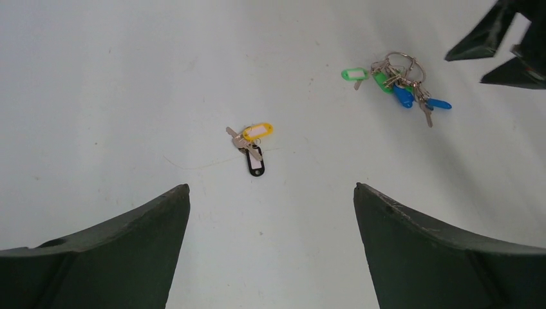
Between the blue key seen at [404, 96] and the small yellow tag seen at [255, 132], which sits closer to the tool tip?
Go with the small yellow tag.
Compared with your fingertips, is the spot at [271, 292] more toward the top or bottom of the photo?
The spot at [271, 292] is nearer the bottom of the photo than the fingertips.
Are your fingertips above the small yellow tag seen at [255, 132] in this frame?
No.
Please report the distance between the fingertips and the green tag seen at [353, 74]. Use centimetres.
The green tag seen at [353, 74] is 40.7 centimeters away.
